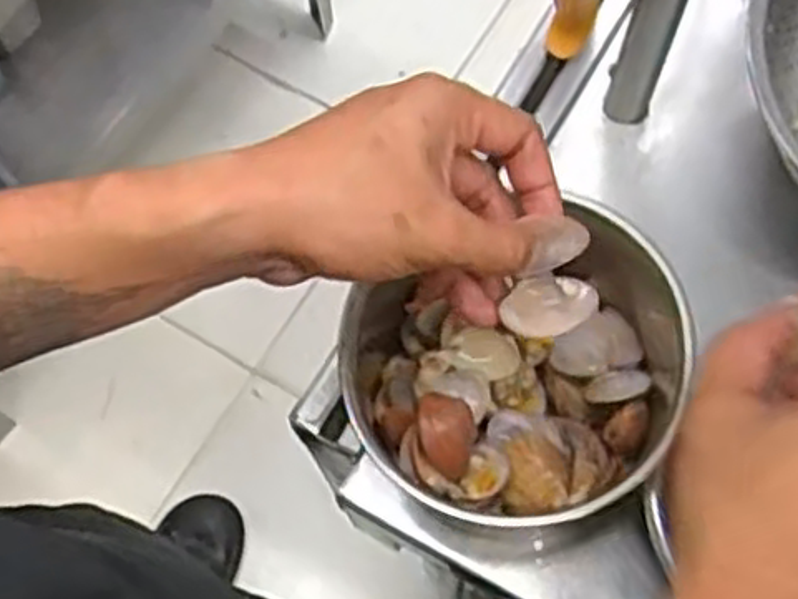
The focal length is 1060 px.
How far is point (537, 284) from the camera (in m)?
0.422
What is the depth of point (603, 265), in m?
0.474
